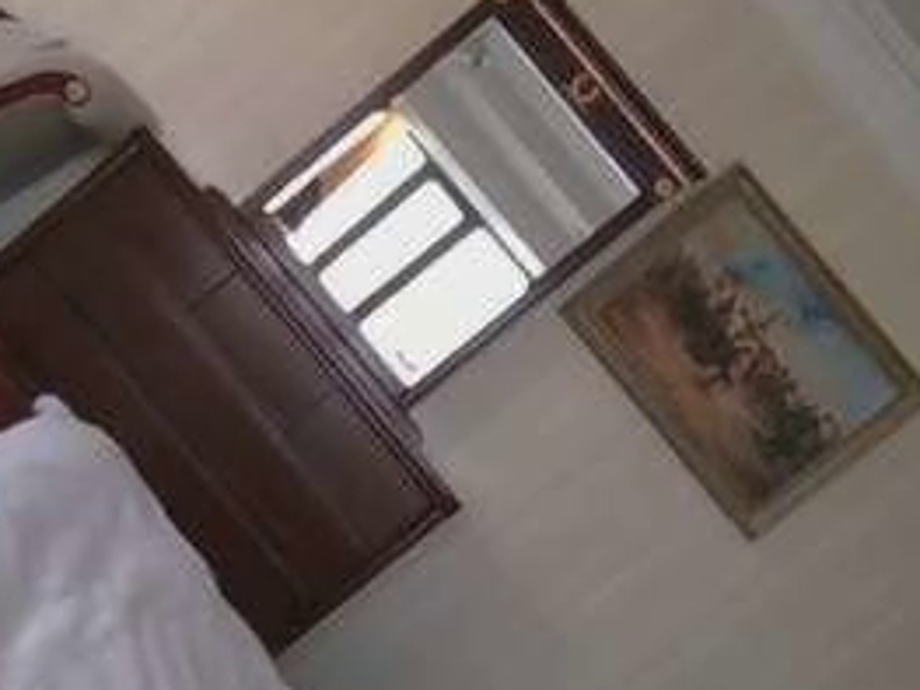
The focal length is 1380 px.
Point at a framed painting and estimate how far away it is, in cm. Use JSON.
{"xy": [725, 327], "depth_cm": 365.4}
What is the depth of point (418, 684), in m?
3.755
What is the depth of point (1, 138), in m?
3.097
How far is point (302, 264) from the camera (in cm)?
366.7
